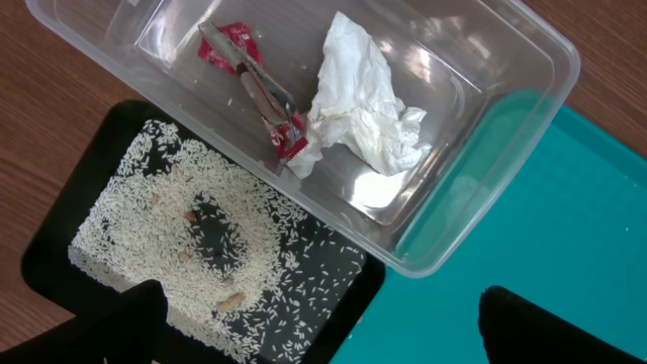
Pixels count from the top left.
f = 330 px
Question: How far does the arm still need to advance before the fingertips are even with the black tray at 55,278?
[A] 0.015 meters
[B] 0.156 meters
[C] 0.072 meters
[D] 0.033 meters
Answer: B

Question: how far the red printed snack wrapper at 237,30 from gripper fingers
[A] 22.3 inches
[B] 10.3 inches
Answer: B

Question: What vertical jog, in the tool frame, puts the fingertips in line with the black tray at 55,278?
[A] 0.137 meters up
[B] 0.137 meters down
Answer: B

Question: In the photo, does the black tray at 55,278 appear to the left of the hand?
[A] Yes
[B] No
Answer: A

